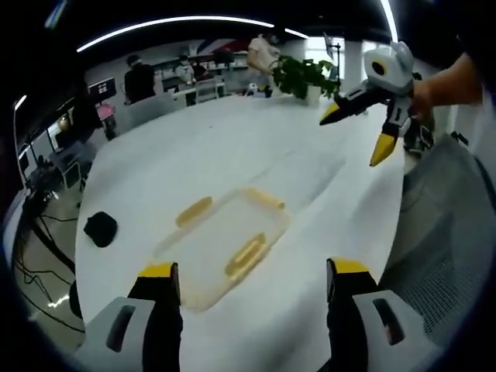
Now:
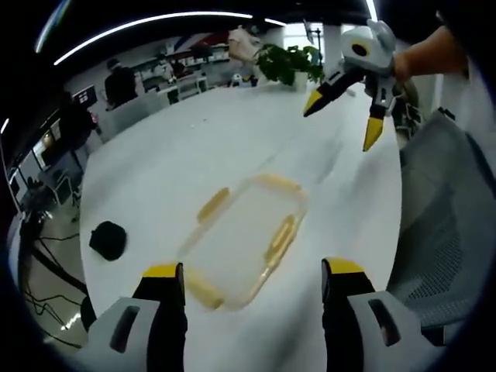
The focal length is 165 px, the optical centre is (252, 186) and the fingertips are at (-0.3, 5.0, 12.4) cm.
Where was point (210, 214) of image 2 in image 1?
[190, 220]
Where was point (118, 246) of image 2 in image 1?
[108, 235]
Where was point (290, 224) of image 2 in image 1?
[260, 242]
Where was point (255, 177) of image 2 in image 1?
[243, 189]
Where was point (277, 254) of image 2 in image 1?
[241, 269]
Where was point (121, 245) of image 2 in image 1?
[111, 235]
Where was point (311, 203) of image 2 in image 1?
[293, 222]
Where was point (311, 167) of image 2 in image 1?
[303, 186]
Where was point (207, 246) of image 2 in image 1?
[181, 249]
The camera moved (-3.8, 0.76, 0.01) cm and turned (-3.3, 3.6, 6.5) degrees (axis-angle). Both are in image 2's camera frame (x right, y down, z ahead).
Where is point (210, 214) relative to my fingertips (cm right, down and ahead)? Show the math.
Same point in image 1: (190, 220)
Lens distortion: too large to triangulate
Estimated depth ≈ 21.2 cm
Right of the camera ≈ -5.6 cm
Down from the camera ≈ 3.7 cm
From the fingertips = (right, down, depth) - fingertips = (-5.6, 3.7, 21.2) - (-0.3, 5.0, 12.4) = (-5.3, -1.3, 8.8) cm
Between the fingers? no
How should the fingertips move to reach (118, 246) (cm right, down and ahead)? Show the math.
Same point in image 1: (108, 235)
Lens distortion: too large to triangulate
Estimated depth ≈ 17.8 cm
Right of the camera ≈ -20.7 cm
Down from the camera ≈ 9.2 cm
From the fingertips = (right, down, depth) - fingertips = (-20.7, 9.2, 17.8) - (-0.3, 5.0, 12.4) = (-20.4, 4.2, 5.4) cm
Between the fingers? no
